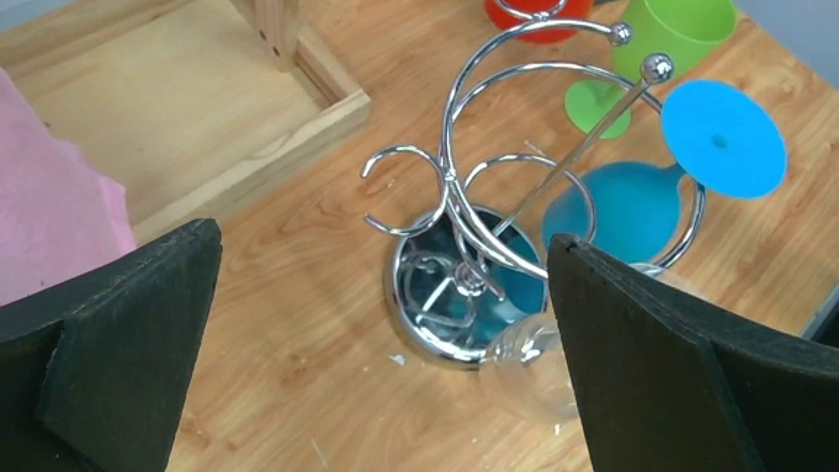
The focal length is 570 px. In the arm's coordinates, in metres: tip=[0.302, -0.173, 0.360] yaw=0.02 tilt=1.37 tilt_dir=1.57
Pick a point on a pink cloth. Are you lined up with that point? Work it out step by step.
Pink cloth: pixel (12, 216)
Where the gripper would land, going straight down: (329, 395)
Error right in the picture ≈ -0.122 m
Error up in the picture ≈ 0.019 m
Picture right, in the arm's axes = (cos(yaw), sin(yaw)) = (cos(0.02), sin(0.02)) = (1.000, 0.020)
Picture up, in the arm's axes = (-sin(yaw), cos(yaw)) = (-0.020, 1.000)
Move = error right * picture right + error up * picture up = -0.122 * (1.000, 0.020) + 0.019 * (-0.020, 1.000) = (-0.122, 0.017) m
Goal = tip + move = (0.302, -0.173) + (-0.122, 0.017) = (0.180, -0.156) m
Length of the move = sqrt((-0.122)^2 + 0.017^2) = 0.123 m
Lined up (within 0.02 m)? 0.123 >= 0.02, so no
